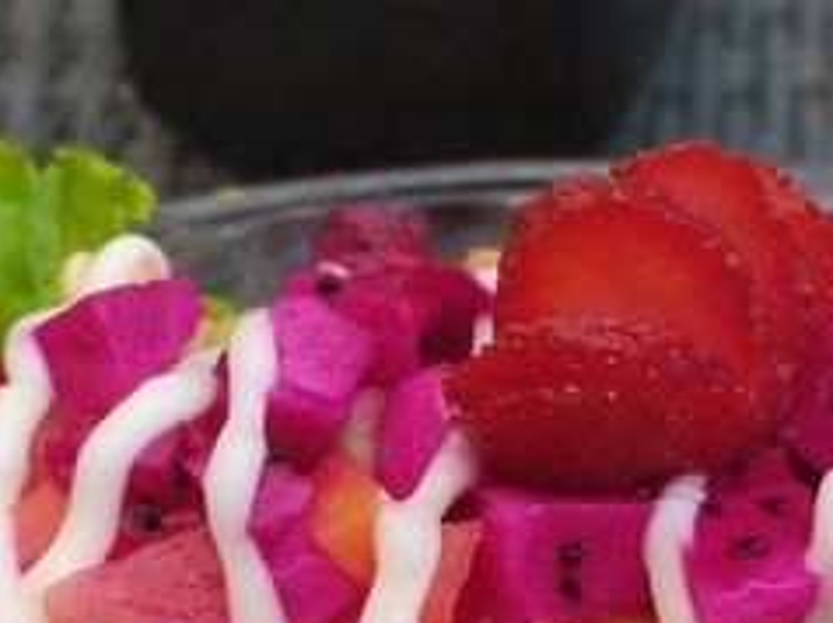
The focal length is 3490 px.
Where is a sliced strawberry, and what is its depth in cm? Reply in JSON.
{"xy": [603, 404], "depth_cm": 35.4}
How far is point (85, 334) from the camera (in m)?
0.39
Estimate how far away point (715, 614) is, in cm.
34.8
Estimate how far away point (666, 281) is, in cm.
36.1
